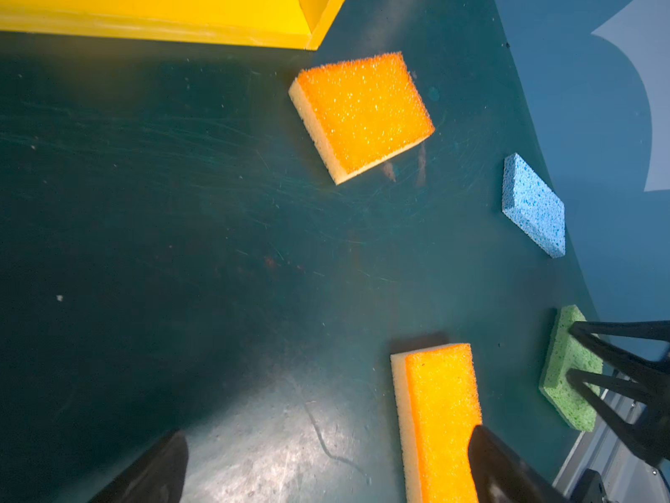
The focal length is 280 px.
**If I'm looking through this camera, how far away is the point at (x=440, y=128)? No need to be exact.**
30 cm

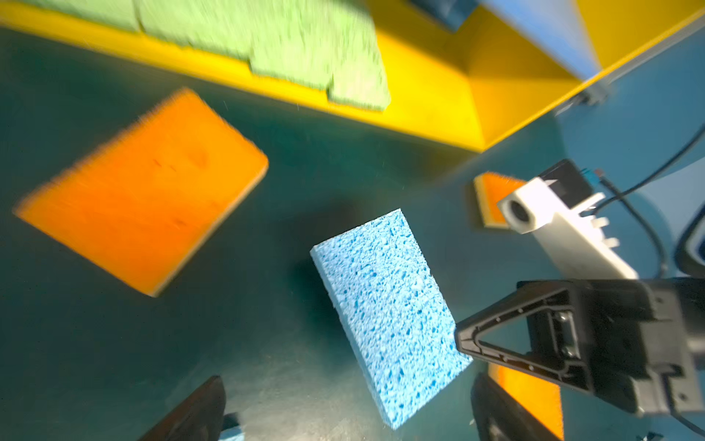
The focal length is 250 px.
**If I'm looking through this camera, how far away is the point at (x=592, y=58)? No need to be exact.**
26 cm

